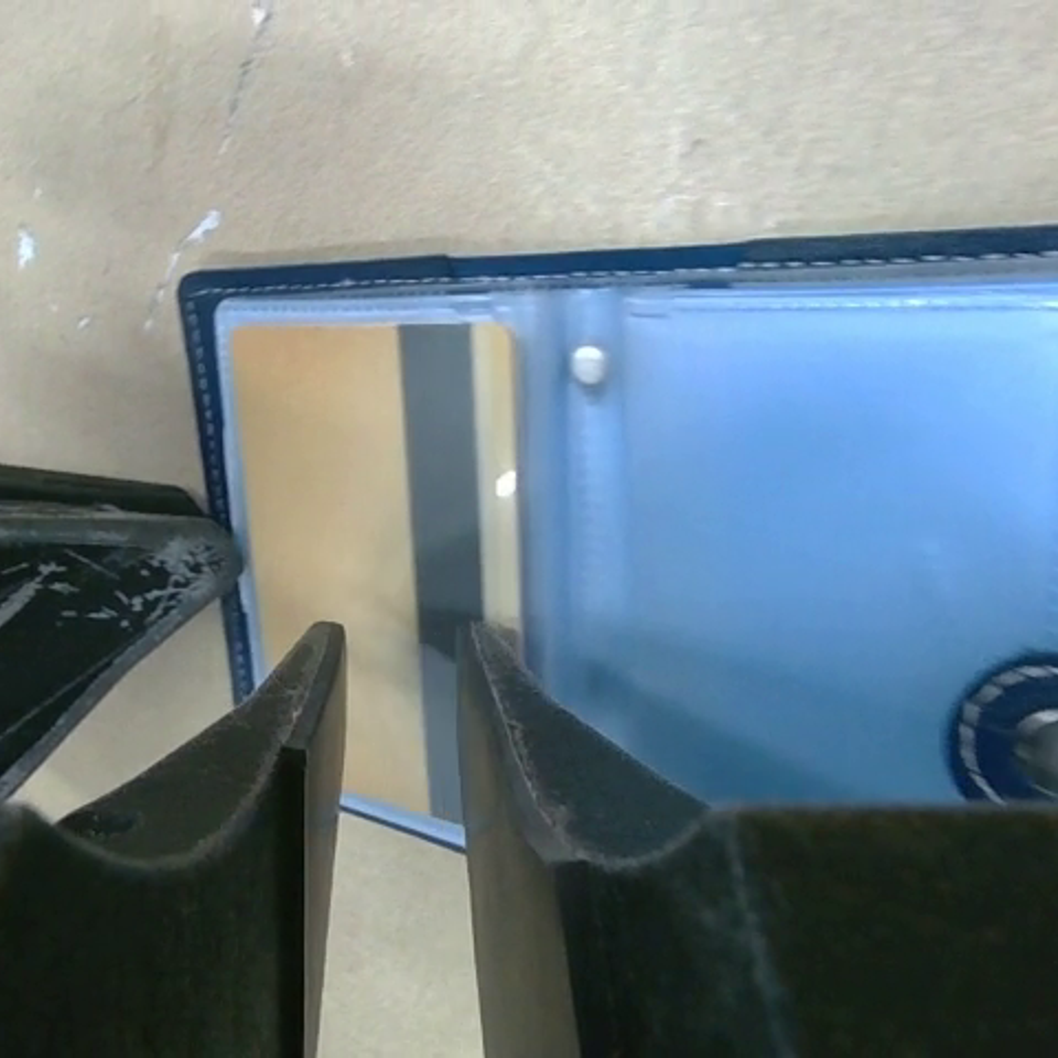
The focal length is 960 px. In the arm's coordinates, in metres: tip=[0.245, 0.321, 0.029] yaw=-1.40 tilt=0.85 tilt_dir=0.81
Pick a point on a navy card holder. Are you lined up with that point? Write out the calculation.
Navy card holder: pixel (895, 479)
Where the gripper would land if lowered vertically: (442, 621)
Offset right in the picture: about 0.065 m
Offset up in the picture: about 0.030 m
Picture right, in the arm's axes = (cos(yaw), sin(yaw)) = (cos(-1.40), sin(-1.40)) = (0.170, -0.985)
Picture up, in the arm's axes = (-sin(yaw), cos(yaw)) = (0.985, 0.170)
Move = offset right * picture right + offset up * picture up = 0.065 * (0.170, -0.985) + 0.030 * (0.985, 0.170) = (0.041, -0.059) m
Target = tip + move = (0.245, 0.321) + (0.041, -0.059) = (0.286, 0.262) m
Length of the move = sqrt(0.041^2 + (-0.059)^2) = 0.072 m
Lined up (within 0.02 m)? 0.072 >= 0.02, so no
